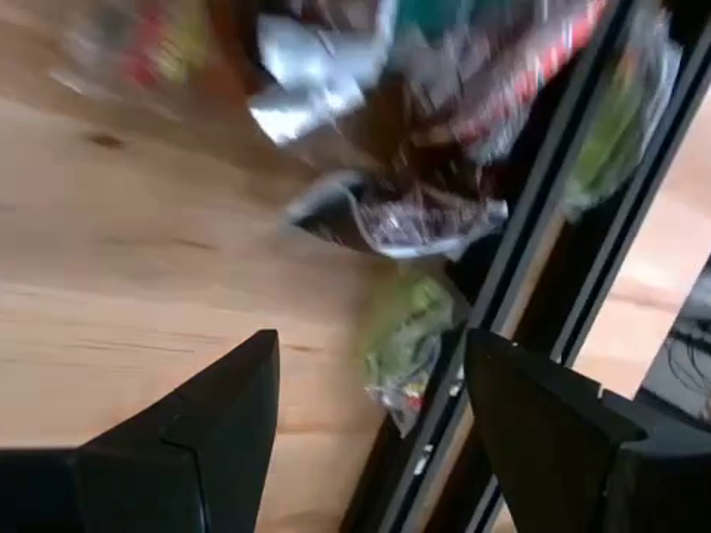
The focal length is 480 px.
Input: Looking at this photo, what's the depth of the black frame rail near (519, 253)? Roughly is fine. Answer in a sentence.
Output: The distance from the camera to the black frame rail near (519, 253) is 18 centimeters.
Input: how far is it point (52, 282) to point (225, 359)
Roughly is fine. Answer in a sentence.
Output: As the crow flies, point (52, 282) to point (225, 359) is 7 centimeters.
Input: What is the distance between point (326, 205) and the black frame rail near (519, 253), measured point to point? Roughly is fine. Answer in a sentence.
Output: From point (326, 205) to the black frame rail near (519, 253) it is 8 centimeters.
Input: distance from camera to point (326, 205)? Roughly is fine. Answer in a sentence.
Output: Point (326, 205) is at a depth of 14 centimeters.
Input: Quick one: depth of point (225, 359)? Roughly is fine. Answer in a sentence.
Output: The camera sees point (225, 359) at a depth of 9 centimeters.
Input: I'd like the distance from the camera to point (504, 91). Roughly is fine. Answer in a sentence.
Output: From where the picture was taken, point (504, 91) is about 14 centimeters away.
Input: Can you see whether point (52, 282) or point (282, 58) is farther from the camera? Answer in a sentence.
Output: Out of point (52, 282) and point (282, 58), the one further from the camera is point (52, 282).
